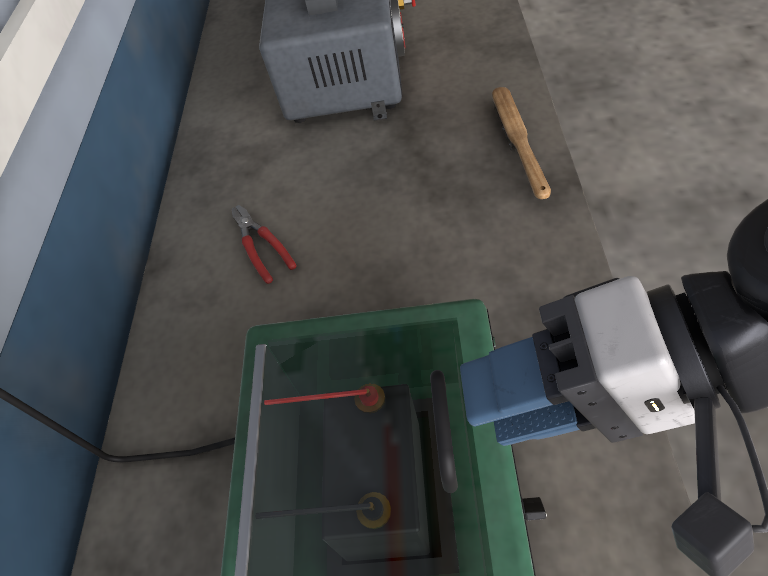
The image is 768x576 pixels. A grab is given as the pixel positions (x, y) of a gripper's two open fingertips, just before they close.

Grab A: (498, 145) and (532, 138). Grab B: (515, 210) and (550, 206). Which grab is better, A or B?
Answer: A

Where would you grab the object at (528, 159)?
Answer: [[504, 153], [533, 147]]

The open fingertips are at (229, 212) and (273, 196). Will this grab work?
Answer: No

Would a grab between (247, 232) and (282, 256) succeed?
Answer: No

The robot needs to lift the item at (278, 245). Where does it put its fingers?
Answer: [[239, 253], [277, 231]]

